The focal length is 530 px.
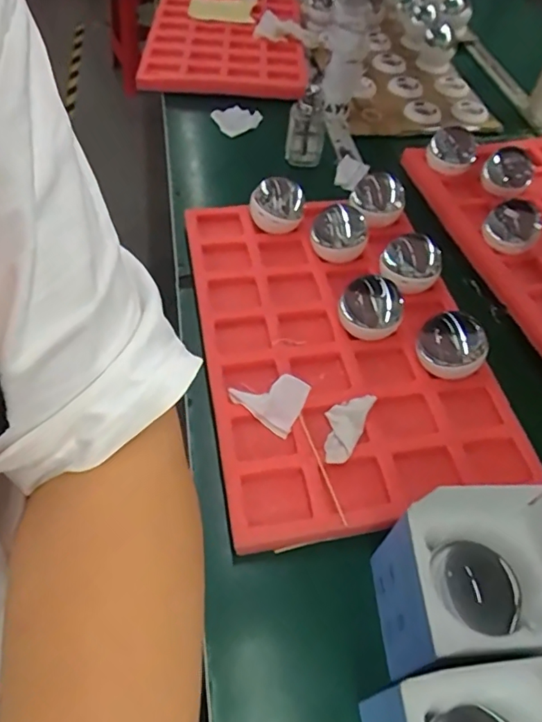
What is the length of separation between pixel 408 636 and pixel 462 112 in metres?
1.000

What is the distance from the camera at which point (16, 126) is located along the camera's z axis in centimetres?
16.8

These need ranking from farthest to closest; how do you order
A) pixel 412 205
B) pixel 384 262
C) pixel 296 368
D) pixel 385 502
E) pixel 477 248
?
pixel 412 205, pixel 477 248, pixel 384 262, pixel 296 368, pixel 385 502

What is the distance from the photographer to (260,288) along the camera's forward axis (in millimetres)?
697

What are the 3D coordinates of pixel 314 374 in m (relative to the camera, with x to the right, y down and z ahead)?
(0.051, 0.016, 0.619)

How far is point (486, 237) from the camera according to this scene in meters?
0.757

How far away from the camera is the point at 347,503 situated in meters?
0.518

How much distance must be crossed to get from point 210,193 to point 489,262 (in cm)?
59.7

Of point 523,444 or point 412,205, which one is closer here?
point 523,444

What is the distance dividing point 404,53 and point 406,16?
9.0cm

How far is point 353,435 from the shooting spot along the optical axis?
1.860 ft

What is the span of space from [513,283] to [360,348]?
242mm

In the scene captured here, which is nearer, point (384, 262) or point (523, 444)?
point (523, 444)

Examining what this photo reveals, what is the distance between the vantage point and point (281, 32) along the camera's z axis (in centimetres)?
112.1

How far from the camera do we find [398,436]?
22.59 inches

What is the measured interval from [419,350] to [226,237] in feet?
1.059

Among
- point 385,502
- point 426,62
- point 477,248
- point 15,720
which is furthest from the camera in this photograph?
point 426,62

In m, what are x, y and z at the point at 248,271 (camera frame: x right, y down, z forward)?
(-0.031, -0.122, 0.721)

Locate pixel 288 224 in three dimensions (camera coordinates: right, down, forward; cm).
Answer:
(2.5, -19.0, 74.0)

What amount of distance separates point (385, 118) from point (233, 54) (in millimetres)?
339

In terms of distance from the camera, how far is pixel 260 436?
567 mm

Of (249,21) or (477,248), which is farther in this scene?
(249,21)

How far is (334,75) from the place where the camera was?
956 mm
